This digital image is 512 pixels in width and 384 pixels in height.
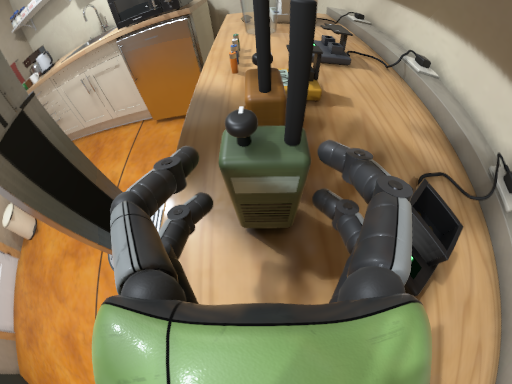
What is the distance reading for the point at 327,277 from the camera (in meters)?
0.182

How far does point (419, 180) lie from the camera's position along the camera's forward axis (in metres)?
0.222

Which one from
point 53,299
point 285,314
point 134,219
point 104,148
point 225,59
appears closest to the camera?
point 285,314

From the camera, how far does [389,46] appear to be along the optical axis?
1.275 feet

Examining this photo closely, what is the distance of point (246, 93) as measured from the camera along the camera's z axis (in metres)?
0.148

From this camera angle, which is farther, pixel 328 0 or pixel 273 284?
pixel 328 0

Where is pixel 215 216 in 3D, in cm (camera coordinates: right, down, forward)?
(-4.5, 2.7, 22.2)

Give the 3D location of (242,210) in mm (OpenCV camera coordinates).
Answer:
(-11, 15, 168)

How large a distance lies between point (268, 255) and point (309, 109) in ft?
0.770

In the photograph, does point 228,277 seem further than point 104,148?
No

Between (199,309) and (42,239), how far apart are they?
7.523ft

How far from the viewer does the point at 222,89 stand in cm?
34.4

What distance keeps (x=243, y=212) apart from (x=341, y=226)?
0.085m

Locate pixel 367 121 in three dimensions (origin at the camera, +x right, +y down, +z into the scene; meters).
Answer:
(0.183, -0.116, 0.286)

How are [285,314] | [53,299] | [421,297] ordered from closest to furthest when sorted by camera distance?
[285,314]
[421,297]
[53,299]

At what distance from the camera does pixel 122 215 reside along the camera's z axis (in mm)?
64

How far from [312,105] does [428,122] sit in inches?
10.04

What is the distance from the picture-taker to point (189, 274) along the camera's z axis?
0.192 meters

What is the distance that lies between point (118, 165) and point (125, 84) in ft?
2.219

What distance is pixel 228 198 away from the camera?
232mm

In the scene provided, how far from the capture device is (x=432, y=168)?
0.236m

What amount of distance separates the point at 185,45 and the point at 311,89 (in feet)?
3.983

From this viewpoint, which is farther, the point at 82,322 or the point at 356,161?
the point at 82,322
